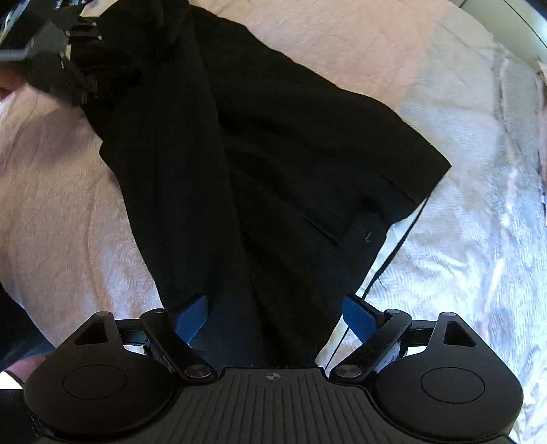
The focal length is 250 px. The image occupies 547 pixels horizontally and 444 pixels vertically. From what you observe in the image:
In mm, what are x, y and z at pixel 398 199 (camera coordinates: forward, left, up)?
(232, -134, 40)

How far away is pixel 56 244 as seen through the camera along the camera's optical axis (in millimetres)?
226

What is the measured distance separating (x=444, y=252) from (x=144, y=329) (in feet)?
0.997

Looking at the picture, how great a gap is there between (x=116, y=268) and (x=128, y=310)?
46 millimetres

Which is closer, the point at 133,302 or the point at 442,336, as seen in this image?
the point at 442,336

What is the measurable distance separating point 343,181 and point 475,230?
20.6 centimetres

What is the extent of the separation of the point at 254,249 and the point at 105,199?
0.576ft

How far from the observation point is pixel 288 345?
0.212 m

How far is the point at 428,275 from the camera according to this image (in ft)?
0.800

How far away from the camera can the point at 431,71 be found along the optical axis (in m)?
0.275

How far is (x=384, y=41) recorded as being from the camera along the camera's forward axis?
27.3 centimetres

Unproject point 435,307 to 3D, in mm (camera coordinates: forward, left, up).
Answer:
(240, -195, -79)

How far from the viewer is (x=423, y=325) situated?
7.9 cm

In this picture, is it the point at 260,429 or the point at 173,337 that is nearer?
the point at 260,429

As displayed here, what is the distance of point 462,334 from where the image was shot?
65mm

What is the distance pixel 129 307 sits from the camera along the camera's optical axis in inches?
8.86

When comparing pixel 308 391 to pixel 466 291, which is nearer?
pixel 308 391
